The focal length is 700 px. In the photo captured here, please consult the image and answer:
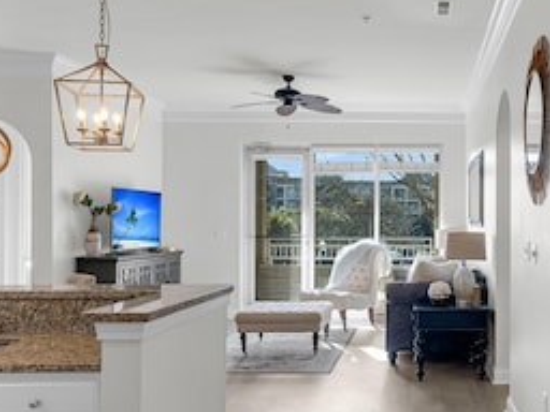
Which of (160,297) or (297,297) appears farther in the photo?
(297,297)

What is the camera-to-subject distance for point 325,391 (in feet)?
16.3

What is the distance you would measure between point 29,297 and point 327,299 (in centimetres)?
480

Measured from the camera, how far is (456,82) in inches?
268

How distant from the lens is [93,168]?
7390 millimetres

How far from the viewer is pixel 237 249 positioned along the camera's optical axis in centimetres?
890

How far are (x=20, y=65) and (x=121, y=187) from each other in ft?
5.25

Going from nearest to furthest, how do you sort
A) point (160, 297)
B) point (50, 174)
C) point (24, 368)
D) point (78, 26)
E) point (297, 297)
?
point (24, 368) → point (160, 297) → point (78, 26) → point (50, 174) → point (297, 297)

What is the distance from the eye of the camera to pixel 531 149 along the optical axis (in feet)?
11.3

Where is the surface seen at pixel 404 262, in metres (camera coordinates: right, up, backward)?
(1.61, -0.71, -8.51)

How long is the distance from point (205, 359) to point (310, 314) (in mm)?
3440

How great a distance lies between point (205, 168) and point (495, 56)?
4.59m

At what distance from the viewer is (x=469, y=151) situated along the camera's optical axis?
7.54 metres

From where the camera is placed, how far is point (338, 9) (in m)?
4.71

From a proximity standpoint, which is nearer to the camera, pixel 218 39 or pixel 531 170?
pixel 531 170

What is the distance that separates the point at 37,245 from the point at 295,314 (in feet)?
7.63

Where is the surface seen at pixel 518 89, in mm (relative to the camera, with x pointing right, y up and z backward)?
(1470, 714, -4054)

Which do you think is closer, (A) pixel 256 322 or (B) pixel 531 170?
(B) pixel 531 170

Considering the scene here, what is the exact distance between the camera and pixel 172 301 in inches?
96.7

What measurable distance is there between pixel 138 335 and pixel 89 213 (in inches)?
209

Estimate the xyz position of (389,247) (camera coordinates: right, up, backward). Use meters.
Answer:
(1.43, -0.52, -8.56)

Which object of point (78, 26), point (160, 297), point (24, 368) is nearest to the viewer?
point (24, 368)

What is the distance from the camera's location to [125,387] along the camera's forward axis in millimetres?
2154
